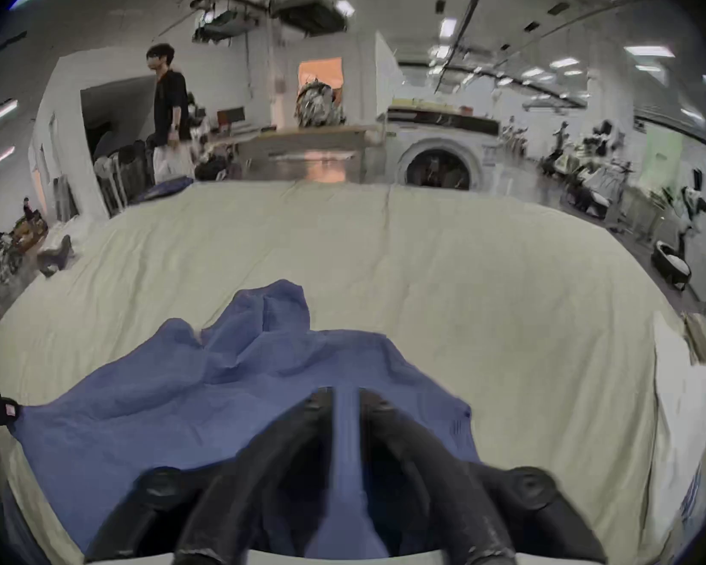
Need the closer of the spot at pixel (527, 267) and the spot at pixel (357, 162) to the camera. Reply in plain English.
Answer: That's the spot at pixel (527, 267).
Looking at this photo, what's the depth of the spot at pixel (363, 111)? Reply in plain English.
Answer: It's about 4.93 m away.
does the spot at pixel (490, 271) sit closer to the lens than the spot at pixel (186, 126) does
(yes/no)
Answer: yes
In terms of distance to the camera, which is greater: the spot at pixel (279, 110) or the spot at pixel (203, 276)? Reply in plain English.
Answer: The more distant is the spot at pixel (279, 110).
